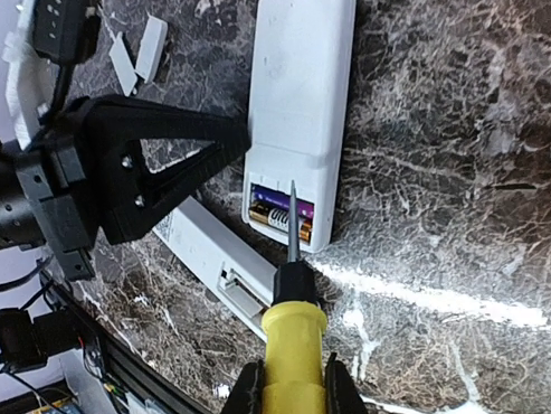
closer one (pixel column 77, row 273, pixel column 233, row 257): pixel column 77, row 273
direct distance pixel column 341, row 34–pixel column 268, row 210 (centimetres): 9.6
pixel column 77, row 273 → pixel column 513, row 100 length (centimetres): 20.1
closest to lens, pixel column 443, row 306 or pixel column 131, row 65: pixel column 443, row 306
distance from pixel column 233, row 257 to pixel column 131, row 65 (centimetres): 19.3
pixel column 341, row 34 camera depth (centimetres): 15.5
